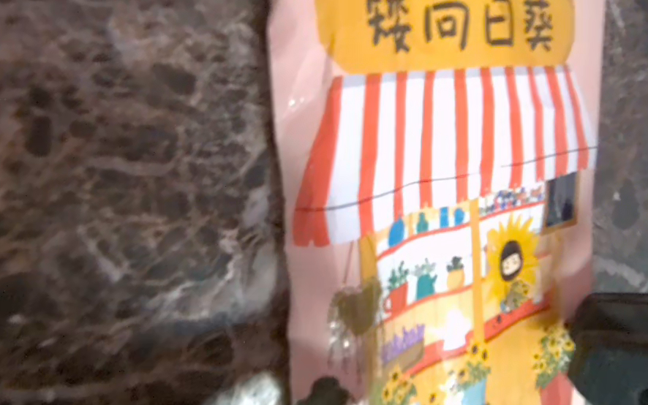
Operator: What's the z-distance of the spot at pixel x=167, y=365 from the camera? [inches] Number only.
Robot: 3.6
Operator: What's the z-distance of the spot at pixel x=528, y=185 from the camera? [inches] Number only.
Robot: 5.2
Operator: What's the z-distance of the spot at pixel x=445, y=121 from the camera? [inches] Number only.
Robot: 4.4
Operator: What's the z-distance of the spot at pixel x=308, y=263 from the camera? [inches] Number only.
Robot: 4.0
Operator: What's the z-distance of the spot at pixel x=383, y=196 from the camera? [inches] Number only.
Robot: 4.2
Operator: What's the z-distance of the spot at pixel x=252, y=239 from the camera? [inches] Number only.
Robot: 3.8
